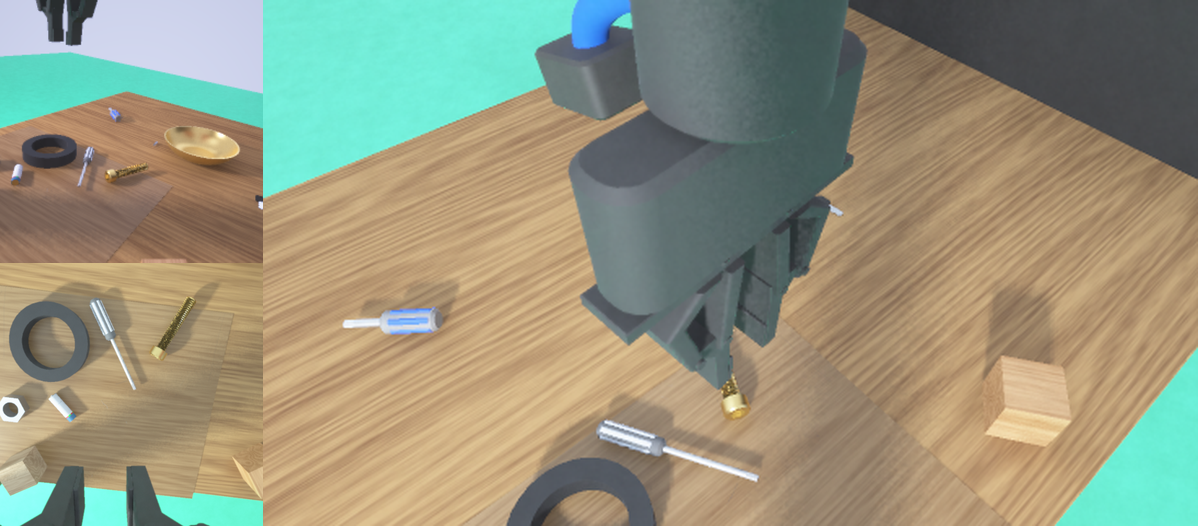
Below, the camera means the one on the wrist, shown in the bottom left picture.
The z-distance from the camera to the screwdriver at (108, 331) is 31.9 centimetres.
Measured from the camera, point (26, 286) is 31.5 centimetres away.
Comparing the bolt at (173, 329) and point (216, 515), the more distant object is point (216, 515).
